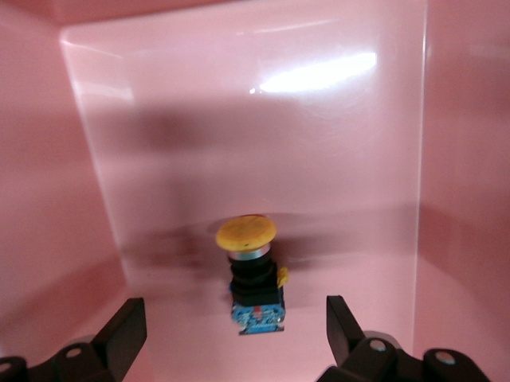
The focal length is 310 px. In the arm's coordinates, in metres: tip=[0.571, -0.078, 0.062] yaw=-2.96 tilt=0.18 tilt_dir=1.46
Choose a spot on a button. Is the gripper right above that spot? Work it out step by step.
Button: pixel (250, 270)
Where the gripper would land: (241, 271)
Offset right in the image ≈ 0.006 m
Offset up in the image ≈ 0.001 m
Image right, in the arm's axes = (cos(yaw), sin(yaw)) = (cos(-2.96), sin(-2.96)) = (-0.984, -0.181)
Image up, in the arm's axes = (-sin(yaw), cos(yaw)) = (0.181, -0.984)
Move = offset right × image right + offset up × image up = 0.006 × (-0.984, -0.181) + 0.001 × (0.181, -0.984) = (-0.006, -0.002) m
Goal = tip + move = (0.571, -0.078) + (-0.006, -0.002) = (0.565, -0.080) m
Distance to move = √((-0.006)² + (-0.002)²) = 0.006 m
Lined up (within 0.02 m)? 0.006 < 0.02, so yes
